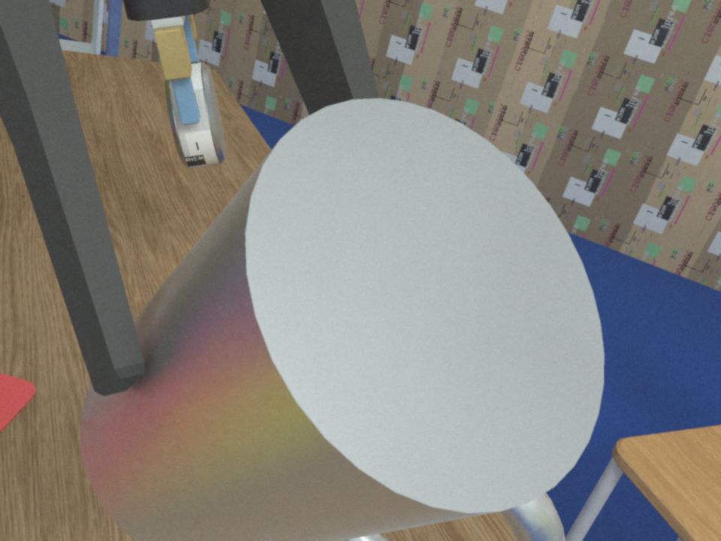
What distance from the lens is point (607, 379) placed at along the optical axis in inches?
90.89

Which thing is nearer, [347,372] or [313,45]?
[347,372]

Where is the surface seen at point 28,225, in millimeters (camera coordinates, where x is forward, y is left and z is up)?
(808, 381, 52)

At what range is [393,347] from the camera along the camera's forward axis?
0.11 metres

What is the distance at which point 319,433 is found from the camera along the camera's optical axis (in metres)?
0.10

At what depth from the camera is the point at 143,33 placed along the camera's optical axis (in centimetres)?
381.4

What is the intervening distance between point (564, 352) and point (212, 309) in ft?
0.21

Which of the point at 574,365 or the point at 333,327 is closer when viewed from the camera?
the point at 333,327

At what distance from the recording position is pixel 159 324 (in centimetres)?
13.5

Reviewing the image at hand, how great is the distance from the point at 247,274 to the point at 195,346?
2.3 cm

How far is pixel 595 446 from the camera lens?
1.99 meters

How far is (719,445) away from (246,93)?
2.99m

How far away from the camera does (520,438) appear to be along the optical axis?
0.12 metres

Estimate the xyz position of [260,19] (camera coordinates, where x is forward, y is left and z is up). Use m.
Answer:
(3.528, 0.499, 1.257)

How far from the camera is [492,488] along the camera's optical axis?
0.353 feet

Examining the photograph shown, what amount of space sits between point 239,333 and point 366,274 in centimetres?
2.2

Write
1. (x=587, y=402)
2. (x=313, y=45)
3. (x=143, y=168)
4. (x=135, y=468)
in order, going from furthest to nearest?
(x=143, y=168) > (x=313, y=45) > (x=135, y=468) > (x=587, y=402)
